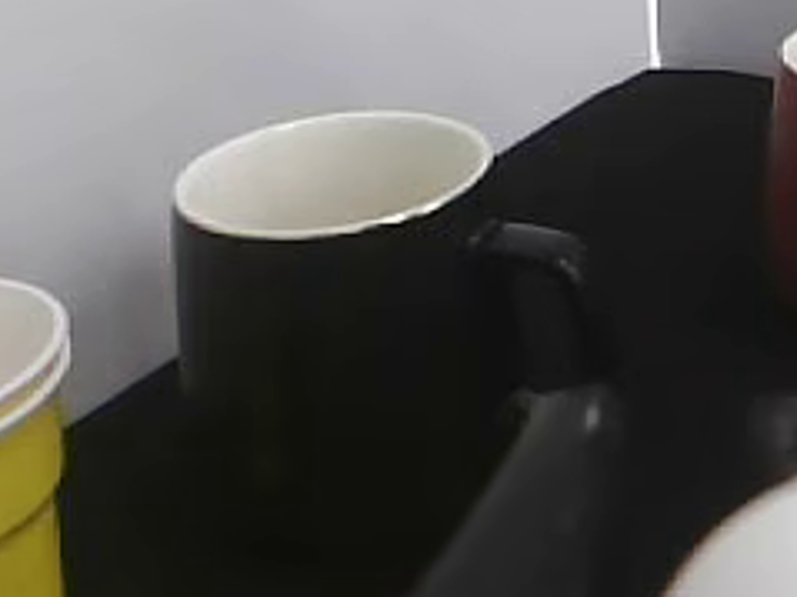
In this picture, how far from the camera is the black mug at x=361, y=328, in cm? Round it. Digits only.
40
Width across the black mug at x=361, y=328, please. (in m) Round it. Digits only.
0.10
